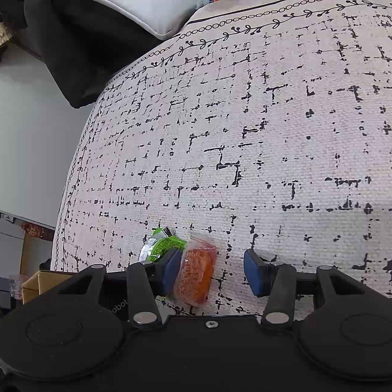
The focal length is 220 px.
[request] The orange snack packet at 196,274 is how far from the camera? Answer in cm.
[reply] 17.2
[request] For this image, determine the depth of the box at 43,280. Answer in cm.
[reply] 19.9
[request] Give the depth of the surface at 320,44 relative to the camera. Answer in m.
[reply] 0.167
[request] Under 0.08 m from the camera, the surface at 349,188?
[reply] no
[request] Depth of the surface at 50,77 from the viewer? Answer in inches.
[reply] 42.2
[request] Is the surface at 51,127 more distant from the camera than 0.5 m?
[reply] yes
